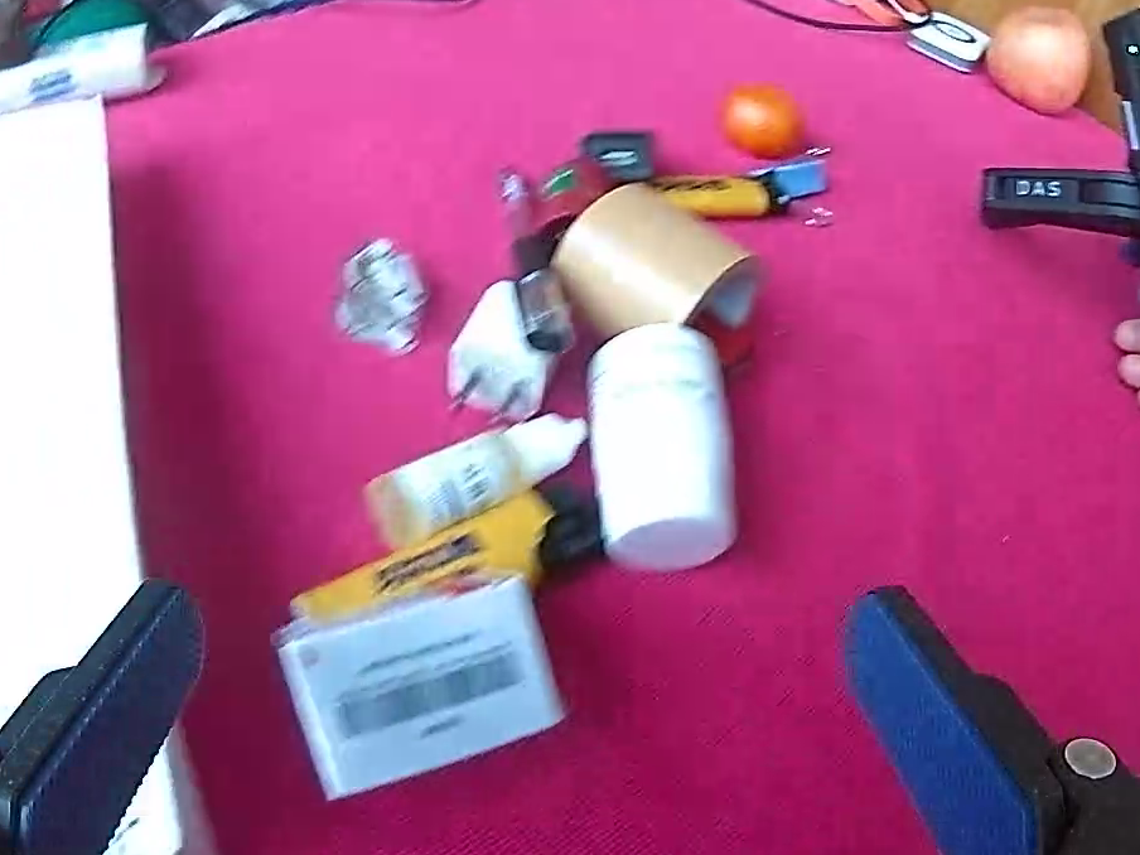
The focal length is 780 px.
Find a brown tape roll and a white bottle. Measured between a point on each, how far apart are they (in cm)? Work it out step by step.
Brown tape roll: at (647, 257), depth ≈ 22.5 cm
White bottle: at (660, 447), depth ≈ 18.7 cm
Difference across the image ≈ 5.2 cm
Depth difference = 22.5 - 18.7 = 3.8 cm
Total distance = sqrt(difference across the image^2 + depth difference^2) = sqrt(5.2^2 + 3.8^2) = 6.4 cm
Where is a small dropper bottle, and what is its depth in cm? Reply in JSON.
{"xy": [464, 484], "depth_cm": 19.3}
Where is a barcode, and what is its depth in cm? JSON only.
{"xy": [426, 686], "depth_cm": 13.7}
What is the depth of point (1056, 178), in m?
0.258
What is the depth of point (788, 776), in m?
0.160
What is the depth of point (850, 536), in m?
0.210
